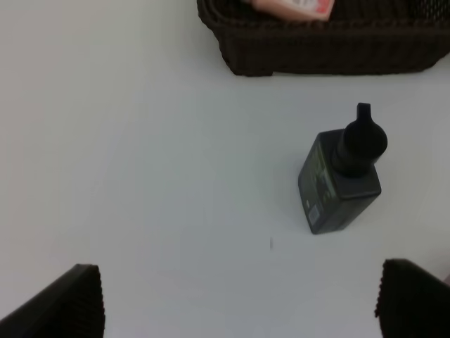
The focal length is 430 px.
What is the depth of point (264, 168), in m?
0.450
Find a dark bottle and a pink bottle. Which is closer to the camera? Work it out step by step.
Dark bottle: pixel (338, 179), depth ~ 33.0 cm
Pink bottle: pixel (285, 13), depth ~ 46.2 cm
Depths: 33.0 < 46.2
Closer to the camera: dark bottle
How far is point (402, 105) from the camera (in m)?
0.490
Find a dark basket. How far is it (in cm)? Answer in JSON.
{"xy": [369, 36], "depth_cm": 39.9}
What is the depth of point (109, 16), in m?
0.555
